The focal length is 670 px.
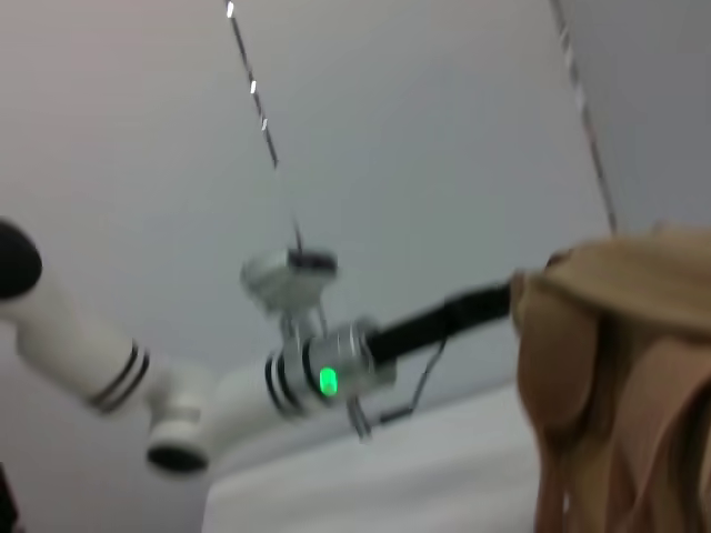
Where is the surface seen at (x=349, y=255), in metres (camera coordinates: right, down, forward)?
(-0.018, -0.016, 0.864)

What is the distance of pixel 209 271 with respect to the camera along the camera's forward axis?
32.97 inches

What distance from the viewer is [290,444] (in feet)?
2.830

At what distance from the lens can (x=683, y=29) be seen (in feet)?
2.338

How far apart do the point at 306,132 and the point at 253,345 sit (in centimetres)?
27.7

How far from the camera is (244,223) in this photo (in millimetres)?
838

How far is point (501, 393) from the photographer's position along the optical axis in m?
0.845

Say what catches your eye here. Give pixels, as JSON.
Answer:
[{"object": "bag", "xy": [629, 376]}]

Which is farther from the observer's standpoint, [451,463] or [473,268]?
[473,268]

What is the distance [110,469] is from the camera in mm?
841

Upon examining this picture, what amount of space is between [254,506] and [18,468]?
32.5cm

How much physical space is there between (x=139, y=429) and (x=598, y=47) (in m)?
0.748

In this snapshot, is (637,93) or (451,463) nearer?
(451,463)

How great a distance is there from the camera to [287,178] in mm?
842

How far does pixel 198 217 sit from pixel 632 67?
1.809 feet

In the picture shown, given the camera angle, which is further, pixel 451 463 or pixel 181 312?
pixel 181 312

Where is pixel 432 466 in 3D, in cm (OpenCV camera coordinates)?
(7.1, 20.3, 68.9)

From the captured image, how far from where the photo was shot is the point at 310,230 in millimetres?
852
